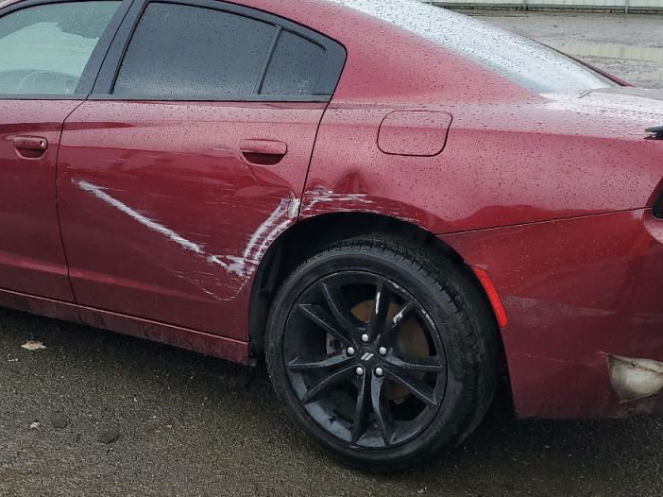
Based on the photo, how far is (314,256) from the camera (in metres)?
3.03

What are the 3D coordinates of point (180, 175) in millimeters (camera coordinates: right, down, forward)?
(-517, -251, 3209)

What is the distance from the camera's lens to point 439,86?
2.96 m

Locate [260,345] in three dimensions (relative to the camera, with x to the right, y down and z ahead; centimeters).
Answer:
(-25, 34, 331)

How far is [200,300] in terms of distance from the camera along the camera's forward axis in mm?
3308

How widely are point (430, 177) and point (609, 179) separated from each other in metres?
0.51

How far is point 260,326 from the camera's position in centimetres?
328

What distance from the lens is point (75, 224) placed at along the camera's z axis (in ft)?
11.4

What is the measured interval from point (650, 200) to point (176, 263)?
63.1 inches

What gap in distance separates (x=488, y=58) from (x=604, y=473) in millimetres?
1443

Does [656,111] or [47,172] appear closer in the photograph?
[656,111]

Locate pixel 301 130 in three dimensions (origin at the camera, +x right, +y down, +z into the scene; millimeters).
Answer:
(-96, -377, 3017)

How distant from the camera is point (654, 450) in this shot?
10.8ft

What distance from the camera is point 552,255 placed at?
8.68 ft

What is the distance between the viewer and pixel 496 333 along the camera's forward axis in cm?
284

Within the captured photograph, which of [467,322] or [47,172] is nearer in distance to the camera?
[467,322]

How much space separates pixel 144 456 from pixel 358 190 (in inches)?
45.7

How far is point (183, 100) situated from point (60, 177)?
57cm

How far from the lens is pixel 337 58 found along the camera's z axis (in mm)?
3099

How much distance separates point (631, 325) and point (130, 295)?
1780 millimetres

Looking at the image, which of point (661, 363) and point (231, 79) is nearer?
point (661, 363)
